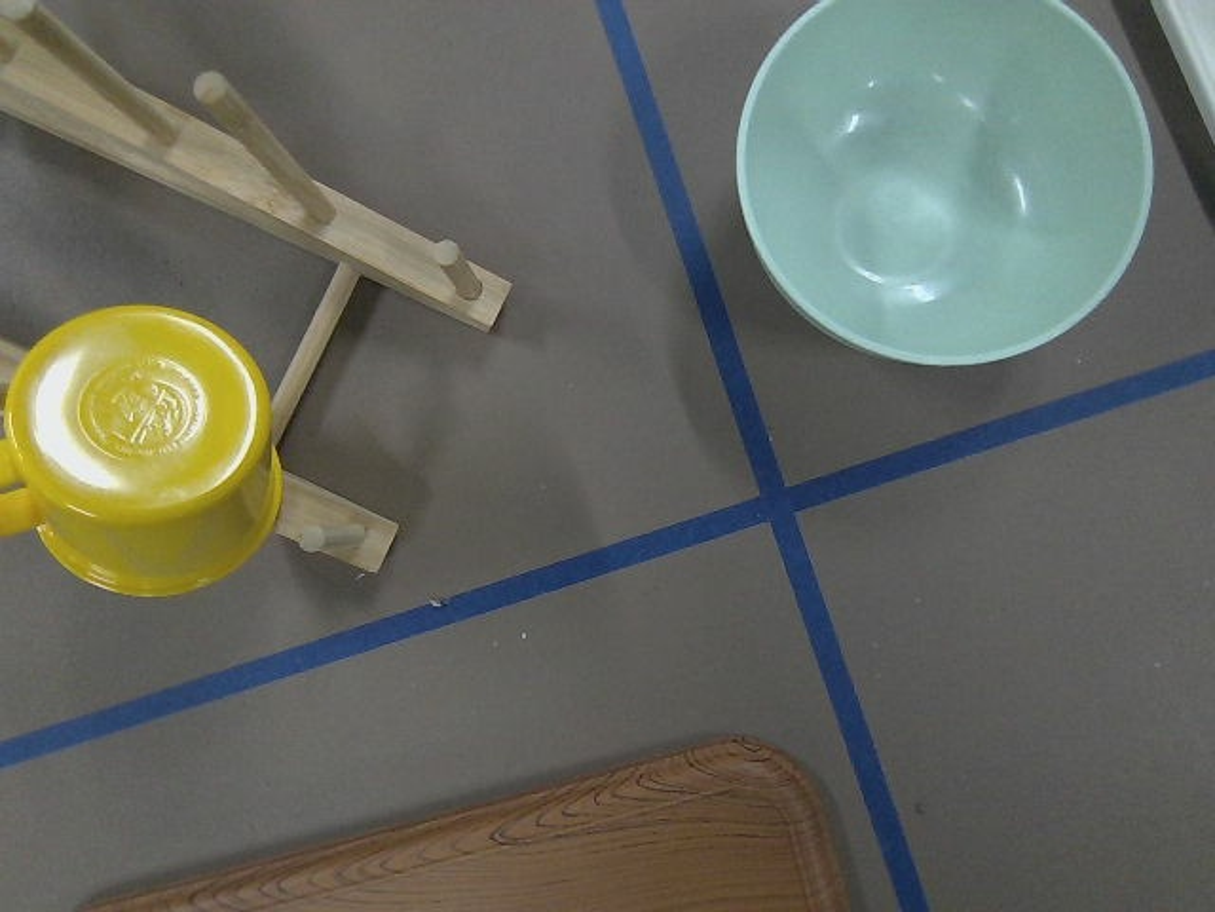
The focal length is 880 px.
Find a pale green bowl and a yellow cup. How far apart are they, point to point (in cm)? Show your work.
Pale green bowl: pixel (942, 173), depth ≈ 32.7 cm
Yellow cup: pixel (143, 451), depth ≈ 23.7 cm
Offset across the image ≈ 27.0 cm
Depth offset = 32.7 − 23.7 = 9.0 cm
Total distance = √(offset across the image² + depth offset²) = √(27.0² + 9.0²) = 28.5 cm
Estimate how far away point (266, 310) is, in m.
0.347
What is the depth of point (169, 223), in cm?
35.1
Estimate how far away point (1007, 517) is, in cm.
33.3
